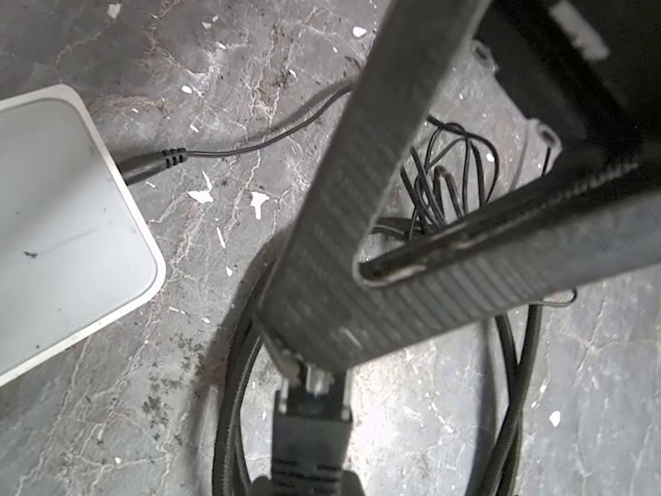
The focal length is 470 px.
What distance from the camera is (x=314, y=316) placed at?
0.07 metres

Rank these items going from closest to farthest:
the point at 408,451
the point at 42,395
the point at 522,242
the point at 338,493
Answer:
the point at 522,242
the point at 338,493
the point at 42,395
the point at 408,451

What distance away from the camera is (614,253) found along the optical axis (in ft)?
0.20

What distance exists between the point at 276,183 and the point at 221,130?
0.102 feet

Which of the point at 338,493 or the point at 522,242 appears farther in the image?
the point at 338,493

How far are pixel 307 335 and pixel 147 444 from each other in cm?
11.9

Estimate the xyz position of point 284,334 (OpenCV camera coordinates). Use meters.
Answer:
(-0.007, 0.011, 0.067)

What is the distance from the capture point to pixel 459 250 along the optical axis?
0.07 meters

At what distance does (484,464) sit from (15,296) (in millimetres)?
217

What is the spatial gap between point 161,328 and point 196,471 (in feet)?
0.16

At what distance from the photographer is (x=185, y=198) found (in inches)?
7.08

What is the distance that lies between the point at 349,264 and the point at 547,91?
0.163 ft

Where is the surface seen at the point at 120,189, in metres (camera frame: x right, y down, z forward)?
(-0.068, -0.018, 0.146)

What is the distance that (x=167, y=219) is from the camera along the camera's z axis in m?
0.17

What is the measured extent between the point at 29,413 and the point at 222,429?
2.36 inches

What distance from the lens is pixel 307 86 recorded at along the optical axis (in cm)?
22.2

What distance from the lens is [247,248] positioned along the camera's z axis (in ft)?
0.62

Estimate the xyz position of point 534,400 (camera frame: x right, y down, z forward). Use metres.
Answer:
(0.111, 0.078, 0.266)

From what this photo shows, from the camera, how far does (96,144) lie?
145 millimetres

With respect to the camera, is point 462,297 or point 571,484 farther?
point 571,484

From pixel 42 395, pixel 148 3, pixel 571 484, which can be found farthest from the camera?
pixel 571 484

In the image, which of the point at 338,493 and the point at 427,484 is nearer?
the point at 338,493

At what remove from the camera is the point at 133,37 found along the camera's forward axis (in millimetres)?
180
